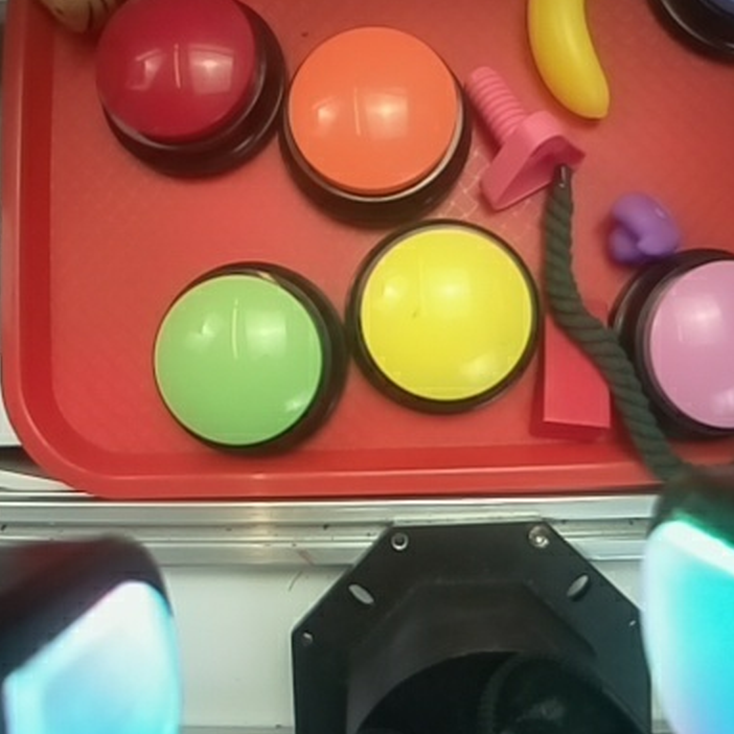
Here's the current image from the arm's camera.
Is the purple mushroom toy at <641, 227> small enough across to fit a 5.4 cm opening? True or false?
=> True
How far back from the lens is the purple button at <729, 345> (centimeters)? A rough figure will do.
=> Roughly 26 cm.
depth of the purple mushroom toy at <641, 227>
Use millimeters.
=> Estimated at 268 mm.
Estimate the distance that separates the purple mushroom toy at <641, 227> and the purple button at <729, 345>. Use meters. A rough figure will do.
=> 0.06 m
